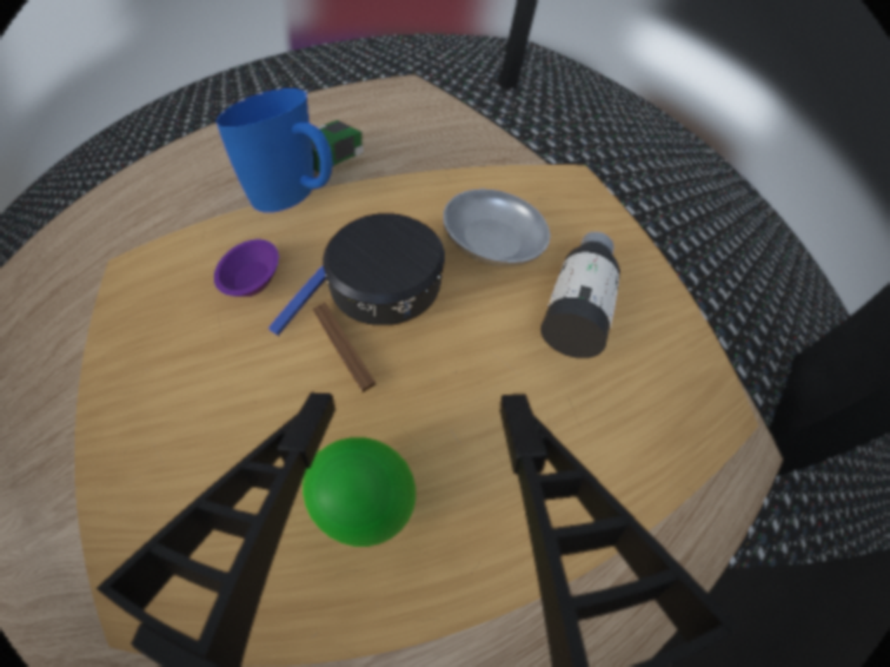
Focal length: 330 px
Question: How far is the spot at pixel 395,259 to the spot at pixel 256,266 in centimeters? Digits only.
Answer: 12

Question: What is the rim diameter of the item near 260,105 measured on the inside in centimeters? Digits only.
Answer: 8

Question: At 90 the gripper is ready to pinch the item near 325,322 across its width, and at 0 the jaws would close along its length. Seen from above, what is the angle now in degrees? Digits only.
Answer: 53

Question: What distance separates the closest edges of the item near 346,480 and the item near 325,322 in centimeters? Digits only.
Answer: 4

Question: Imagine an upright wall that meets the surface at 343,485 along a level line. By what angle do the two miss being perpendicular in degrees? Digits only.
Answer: 7

